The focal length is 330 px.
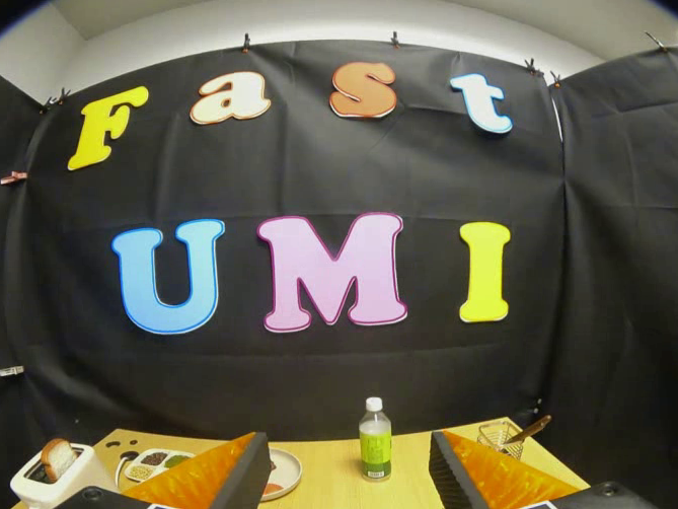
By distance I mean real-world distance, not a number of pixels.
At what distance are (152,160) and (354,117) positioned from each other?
0.57m

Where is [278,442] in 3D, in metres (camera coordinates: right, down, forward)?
(-0.162, 0.531, 0.696)

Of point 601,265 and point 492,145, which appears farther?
point 492,145

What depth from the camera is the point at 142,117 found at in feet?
2.69

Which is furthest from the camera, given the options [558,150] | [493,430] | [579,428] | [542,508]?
[558,150]

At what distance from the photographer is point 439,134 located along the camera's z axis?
0.86 m

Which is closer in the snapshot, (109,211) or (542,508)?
(542,508)

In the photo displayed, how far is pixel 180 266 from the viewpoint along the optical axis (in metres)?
0.78

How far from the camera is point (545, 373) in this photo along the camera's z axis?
2.706 ft

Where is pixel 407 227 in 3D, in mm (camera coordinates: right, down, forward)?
(171, -80, 821)

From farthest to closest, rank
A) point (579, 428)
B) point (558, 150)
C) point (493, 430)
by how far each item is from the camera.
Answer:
1. point (558, 150)
2. point (579, 428)
3. point (493, 430)

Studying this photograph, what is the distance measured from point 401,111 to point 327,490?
3.520ft

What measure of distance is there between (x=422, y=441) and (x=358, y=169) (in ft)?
2.59

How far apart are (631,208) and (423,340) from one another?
75.2cm

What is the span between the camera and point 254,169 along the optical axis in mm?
811

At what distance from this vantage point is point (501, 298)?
829 millimetres

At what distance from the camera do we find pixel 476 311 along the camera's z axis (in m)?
0.82

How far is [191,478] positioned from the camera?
0.08m

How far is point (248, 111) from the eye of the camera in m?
0.84

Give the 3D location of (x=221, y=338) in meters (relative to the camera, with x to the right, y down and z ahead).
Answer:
(-0.295, 0.228, 0.763)

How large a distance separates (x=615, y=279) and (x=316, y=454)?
0.95 m

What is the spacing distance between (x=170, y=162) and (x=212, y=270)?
0.37 metres

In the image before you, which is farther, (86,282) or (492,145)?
(492,145)
